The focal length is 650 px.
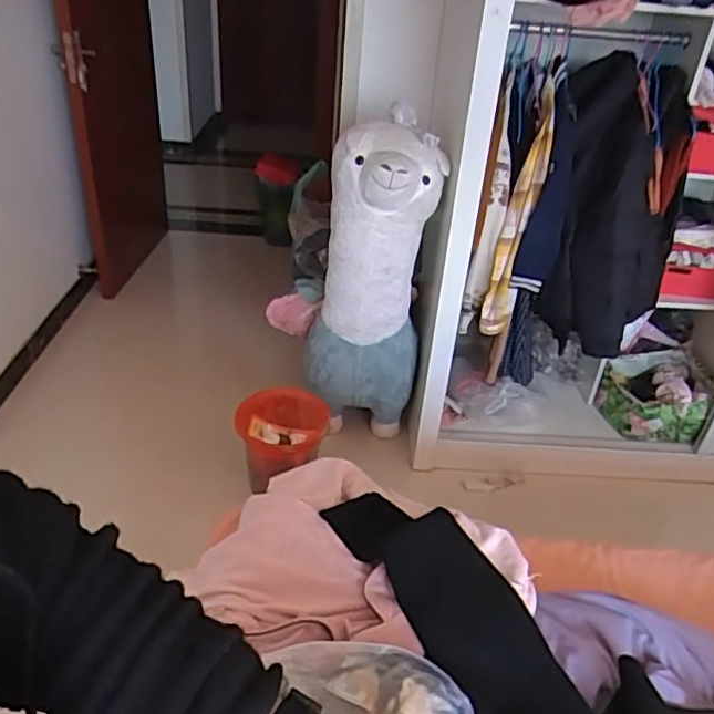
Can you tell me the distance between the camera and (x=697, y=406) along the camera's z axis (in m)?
2.029

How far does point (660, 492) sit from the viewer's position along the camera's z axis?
2.140 meters

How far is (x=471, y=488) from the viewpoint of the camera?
205.2 cm

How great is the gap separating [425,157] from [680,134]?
0.709m

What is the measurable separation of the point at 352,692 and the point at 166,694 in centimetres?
45.4

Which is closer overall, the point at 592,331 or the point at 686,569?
the point at 686,569

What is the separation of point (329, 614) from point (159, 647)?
23.47 inches

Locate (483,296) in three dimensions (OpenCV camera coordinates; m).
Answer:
(0.364, -0.175, 1.872)

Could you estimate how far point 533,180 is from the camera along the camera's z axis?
1687 mm

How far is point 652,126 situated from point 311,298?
41.56 inches

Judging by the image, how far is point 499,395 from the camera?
2051 millimetres

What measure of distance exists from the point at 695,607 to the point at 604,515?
1112mm

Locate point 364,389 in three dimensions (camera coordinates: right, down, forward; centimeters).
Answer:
(2.4, 9.9, 199.5)

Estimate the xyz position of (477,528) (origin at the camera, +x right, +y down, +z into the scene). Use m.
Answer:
(0.181, 0.257, 0.972)

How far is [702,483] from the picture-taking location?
2.119m

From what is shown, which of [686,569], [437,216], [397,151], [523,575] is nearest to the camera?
[523,575]

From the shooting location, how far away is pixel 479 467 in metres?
2.087

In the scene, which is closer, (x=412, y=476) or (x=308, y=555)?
(x=308, y=555)

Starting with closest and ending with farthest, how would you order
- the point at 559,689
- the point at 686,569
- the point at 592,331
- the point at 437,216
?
1. the point at 559,689
2. the point at 686,569
3. the point at 592,331
4. the point at 437,216

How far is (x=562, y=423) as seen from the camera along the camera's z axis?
213.2 centimetres

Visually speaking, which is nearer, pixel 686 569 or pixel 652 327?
pixel 686 569

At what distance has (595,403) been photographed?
7.458 ft

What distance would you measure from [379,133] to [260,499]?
0.887 m
